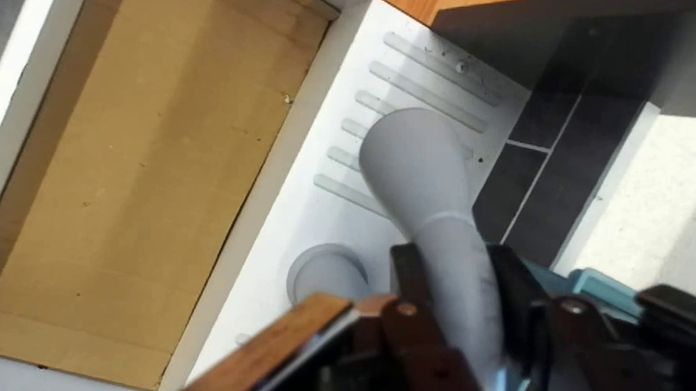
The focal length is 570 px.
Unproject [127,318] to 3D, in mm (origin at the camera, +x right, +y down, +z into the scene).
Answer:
(-165, 93, 431)

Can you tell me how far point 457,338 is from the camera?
0.471ft

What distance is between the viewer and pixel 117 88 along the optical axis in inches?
15.40

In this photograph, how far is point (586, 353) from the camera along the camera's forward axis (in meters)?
0.101

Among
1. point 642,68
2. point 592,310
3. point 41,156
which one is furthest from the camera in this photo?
point 41,156

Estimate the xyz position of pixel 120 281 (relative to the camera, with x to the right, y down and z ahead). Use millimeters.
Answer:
(-167, 63, 423)

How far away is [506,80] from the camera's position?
364 millimetres

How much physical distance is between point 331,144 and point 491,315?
0.212 m

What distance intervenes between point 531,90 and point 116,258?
1.020 feet

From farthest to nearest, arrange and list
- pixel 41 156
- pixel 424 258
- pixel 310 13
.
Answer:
pixel 310 13 > pixel 41 156 > pixel 424 258

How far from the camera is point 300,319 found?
120mm

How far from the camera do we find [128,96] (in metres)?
0.394

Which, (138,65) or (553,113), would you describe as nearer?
(553,113)

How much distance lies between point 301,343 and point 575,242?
0.722ft

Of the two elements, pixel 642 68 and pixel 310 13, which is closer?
pixel 642 68

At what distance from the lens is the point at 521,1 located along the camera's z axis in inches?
10.20

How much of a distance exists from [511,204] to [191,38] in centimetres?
24.1

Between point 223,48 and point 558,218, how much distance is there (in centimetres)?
25.4

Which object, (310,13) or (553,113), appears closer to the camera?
(553,113)

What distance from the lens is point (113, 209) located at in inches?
16.11

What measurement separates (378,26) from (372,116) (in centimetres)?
5.2

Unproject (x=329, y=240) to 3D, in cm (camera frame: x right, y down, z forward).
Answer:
(-1.1, 2.8, 36.0)

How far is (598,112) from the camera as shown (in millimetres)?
305
